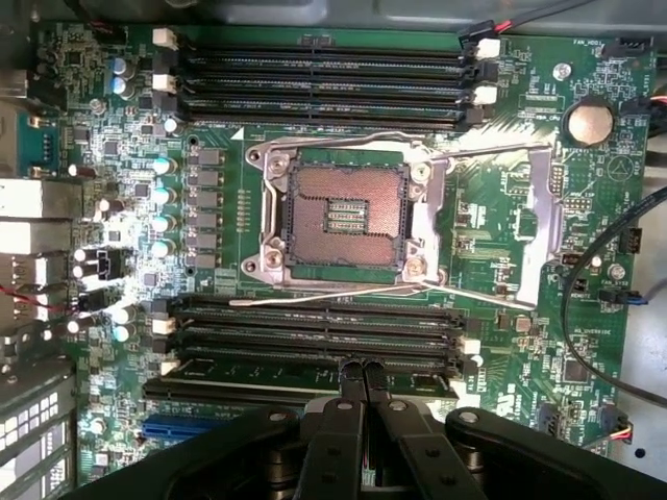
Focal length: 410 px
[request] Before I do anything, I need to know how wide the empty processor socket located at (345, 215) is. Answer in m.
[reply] 0.057 meters.
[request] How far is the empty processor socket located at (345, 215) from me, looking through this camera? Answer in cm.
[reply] 20.3 centimeters.
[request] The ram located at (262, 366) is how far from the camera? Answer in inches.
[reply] 8.0 inches.
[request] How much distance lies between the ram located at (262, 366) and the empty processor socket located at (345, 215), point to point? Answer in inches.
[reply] 3.4 inches.
